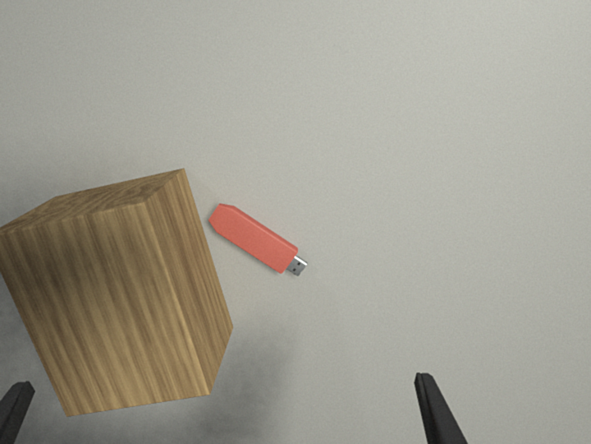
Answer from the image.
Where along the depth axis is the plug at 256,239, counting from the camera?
224 mm
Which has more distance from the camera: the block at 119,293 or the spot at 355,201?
The spot at 355,201
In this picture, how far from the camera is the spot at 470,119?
206 mm
